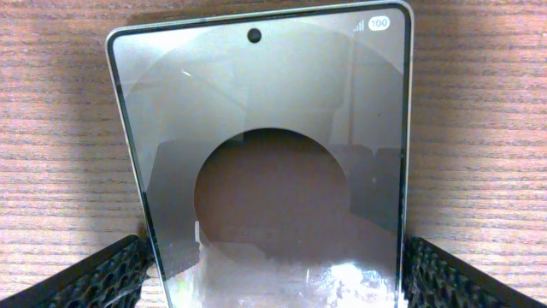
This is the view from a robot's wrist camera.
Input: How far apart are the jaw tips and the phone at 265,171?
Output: Looks like 1.2 inches.
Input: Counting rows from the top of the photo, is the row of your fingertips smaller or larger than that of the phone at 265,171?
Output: The row number is larger for the fingertips.
